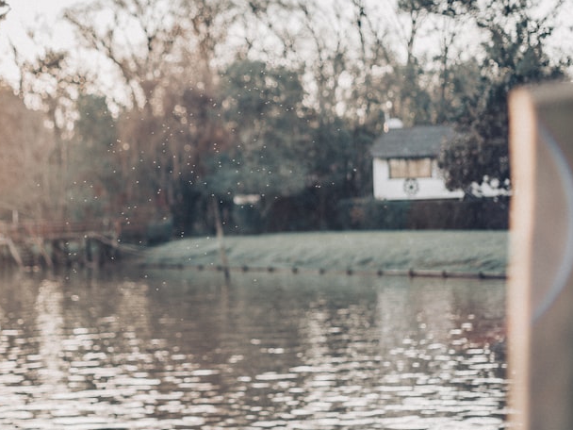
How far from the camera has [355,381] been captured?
19.3 m

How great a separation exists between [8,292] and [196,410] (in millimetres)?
26479

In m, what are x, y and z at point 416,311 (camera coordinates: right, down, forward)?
(3.23, 2.41, 30.59)

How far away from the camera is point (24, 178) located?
196ft

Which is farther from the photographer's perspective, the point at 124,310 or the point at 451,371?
the point at 124,310

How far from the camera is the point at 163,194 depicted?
62144 millimetres

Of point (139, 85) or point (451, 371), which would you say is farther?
point (139, 85)

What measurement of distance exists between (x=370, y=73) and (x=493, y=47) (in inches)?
1484

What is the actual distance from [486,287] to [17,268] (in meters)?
27.4

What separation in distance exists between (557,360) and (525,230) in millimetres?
269

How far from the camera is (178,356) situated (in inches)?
901

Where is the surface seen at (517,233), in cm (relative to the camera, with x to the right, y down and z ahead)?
(48, 4, 256)

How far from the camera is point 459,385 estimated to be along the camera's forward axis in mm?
18706

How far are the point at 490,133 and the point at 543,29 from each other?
18130mm

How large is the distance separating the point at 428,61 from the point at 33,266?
79.9 ft

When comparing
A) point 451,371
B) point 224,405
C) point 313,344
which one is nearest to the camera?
point 224,405

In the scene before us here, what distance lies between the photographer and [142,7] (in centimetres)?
6398

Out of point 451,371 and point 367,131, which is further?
point 367,131

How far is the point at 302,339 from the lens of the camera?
25338 mm

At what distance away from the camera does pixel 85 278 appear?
158 ft

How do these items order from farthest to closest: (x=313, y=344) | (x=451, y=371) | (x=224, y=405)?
(x=313, y=344), (x=451, y=371), (x=224, y=405)

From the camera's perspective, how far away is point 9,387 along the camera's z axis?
1945 cm

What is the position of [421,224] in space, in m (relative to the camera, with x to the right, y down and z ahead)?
(6.15, 0.44, 55.57)
